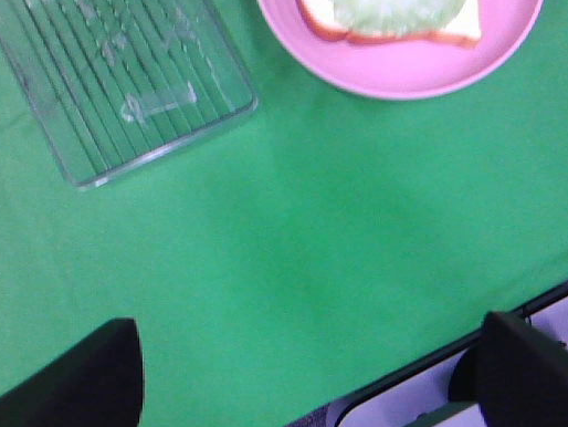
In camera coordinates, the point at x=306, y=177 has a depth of 40cm.
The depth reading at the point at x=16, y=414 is 8cm.
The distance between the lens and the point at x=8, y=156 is 40cm.
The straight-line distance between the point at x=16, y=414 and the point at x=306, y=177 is 33cm.
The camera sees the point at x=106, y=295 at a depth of 40cm.
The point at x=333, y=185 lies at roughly 40cm from the camera.
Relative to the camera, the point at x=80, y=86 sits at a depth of 41cm.
